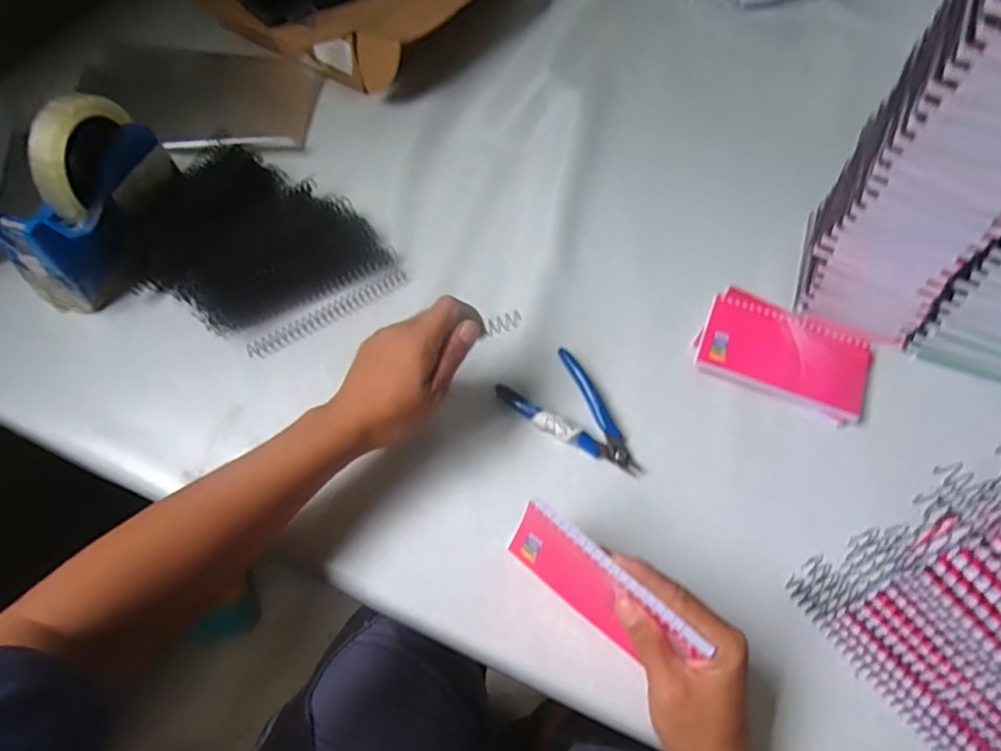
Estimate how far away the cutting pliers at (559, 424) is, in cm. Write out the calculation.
Edge pixels: (558, 350), (641, 471)
True size parallel to the image plane ≈ 11.6 cm
Size in pixels = √((641 - 558)² + (471 - 350)²) = 147 px
Focal length ≈ 590 px
Depth = focal length × true size / size in pixels = 590 × 11.6 / 147 = 46.6 cm
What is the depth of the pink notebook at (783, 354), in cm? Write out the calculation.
Edge pixels: (704, 323), (867, 385)
True size parallel to the image plane ≈ 14.6 cm
Size in pixels = √((867 - 704)² + (385 - 323)²) = 174 px
Depth = focal length × true size / size in pixels = 590 × 14.6 / 174 = 49.5 cm
